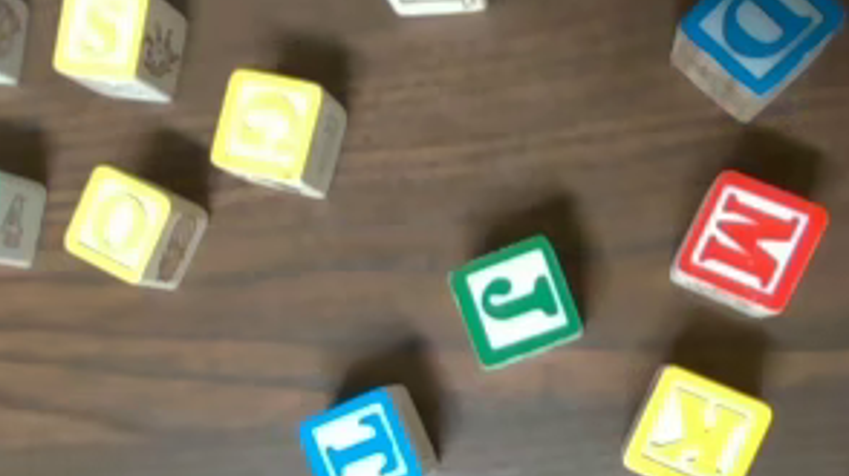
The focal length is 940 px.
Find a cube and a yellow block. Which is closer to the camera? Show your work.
Cube: pixel (278, 139), depth ≈ 28.2 cm
Yellow block: pixel (703, 422), depth ≈ 25.1 cm
Depths: 25.1 < 28.2
Answer: yellow block
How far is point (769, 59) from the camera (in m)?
0.245
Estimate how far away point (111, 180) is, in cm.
29.7
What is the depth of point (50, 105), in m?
0.337
